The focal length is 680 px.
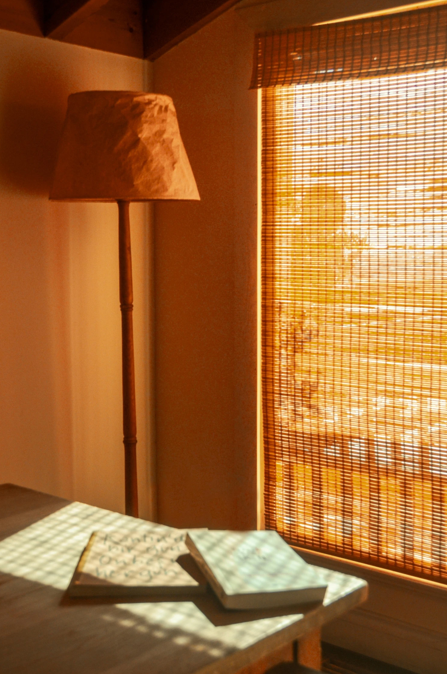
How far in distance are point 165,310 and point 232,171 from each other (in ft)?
2.07

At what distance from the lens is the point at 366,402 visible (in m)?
2.25

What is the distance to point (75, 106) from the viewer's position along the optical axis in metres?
2.08

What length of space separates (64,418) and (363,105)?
1494 millimetres

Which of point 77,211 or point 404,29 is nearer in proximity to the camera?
point 404,29

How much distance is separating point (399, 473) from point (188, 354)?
3.14 ft

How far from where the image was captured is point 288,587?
3.56ft

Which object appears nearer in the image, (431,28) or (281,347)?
(431,28)

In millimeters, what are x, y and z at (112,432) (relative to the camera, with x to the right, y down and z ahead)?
(-436, 373, 2674)

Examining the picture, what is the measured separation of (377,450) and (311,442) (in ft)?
0.80

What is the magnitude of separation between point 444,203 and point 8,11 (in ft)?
4.97

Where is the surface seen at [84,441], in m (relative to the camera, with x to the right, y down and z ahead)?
(-0.52, 0.39, 2.57)

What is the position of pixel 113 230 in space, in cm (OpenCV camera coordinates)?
(-43, -41, 263)

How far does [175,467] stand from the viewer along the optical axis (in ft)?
9.18

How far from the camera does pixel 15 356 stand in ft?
7.58

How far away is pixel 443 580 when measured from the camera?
2145 millimetres

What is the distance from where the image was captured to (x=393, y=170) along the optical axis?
2137mm

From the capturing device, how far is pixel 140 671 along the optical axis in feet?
2.98

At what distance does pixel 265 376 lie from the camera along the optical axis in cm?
248

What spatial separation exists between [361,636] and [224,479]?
734 millimetres
